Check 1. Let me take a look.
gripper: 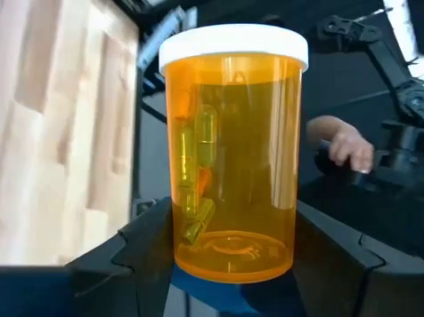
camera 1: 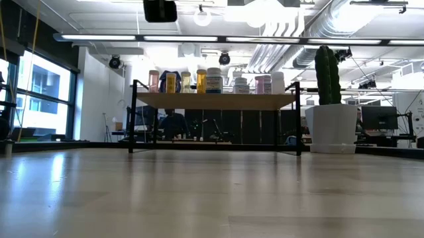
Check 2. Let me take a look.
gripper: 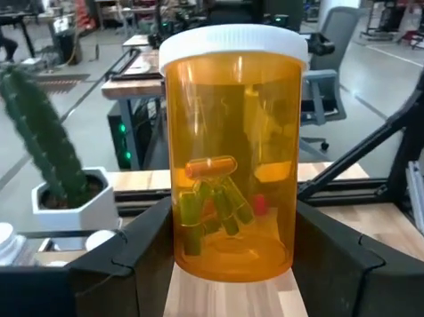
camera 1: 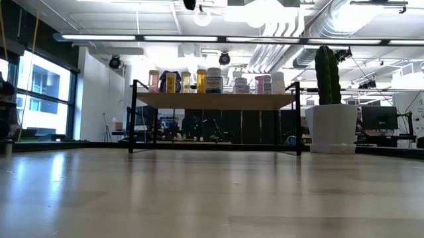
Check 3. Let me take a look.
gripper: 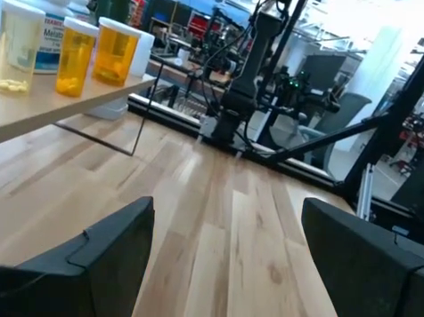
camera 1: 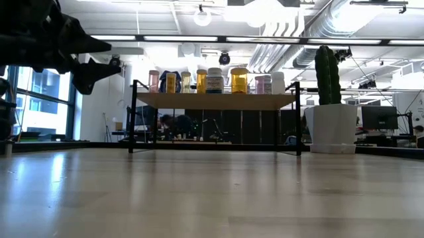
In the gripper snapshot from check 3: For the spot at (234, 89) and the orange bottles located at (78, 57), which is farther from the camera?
The spot at (234, 89).

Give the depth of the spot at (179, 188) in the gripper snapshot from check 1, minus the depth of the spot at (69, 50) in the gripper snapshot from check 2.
-516.2 centimeters.

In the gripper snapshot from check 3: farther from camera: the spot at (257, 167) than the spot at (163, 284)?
Yes.

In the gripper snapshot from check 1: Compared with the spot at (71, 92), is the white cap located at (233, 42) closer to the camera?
Yes.

